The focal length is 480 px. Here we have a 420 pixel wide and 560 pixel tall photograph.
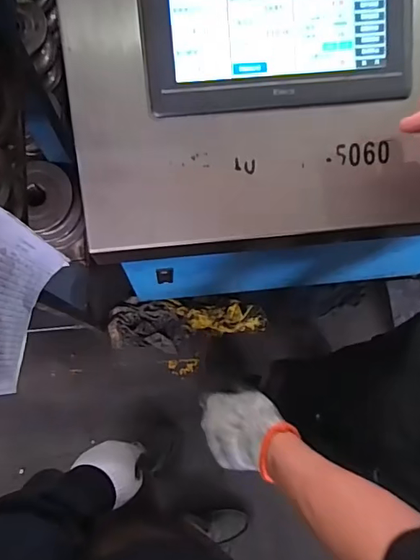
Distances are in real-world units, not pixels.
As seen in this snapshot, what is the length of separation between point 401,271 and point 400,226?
0.81 metres

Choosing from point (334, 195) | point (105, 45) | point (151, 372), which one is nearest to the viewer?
point (105, 45)

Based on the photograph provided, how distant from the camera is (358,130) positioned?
54.6 cm

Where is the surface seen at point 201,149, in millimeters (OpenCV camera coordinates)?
(-11, -138, 521)

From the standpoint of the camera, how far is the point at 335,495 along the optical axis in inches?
16.73

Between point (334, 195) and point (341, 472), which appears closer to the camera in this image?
point (341, 472)

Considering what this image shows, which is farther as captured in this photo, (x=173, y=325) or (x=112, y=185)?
(x=173, y=325)

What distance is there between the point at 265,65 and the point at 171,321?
1.10 metres

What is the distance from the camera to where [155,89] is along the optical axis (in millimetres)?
499

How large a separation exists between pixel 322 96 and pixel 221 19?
13.1 cm

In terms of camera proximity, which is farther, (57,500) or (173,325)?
(173,325)

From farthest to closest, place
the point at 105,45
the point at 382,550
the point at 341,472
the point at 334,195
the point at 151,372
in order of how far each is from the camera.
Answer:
the point at 151,372
the point at 334,195
the point at 105,45
the point at 341,472
the point at 382,550

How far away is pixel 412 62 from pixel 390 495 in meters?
0.45

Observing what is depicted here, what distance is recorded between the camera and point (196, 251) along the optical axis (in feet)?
1.87

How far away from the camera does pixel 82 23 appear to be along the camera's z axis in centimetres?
47.8

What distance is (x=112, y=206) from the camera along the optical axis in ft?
1.66

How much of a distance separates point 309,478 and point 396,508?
0.10m

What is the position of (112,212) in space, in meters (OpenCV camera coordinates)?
(-0.105, -0.069, 0.508)

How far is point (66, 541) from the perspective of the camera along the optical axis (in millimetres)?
433

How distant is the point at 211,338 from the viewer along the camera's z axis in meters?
1.51

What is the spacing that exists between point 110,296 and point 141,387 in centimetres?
30.3

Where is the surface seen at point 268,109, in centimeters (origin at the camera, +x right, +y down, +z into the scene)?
(6.0, -17.7, 51.8)

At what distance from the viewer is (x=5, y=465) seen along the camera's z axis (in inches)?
58.45
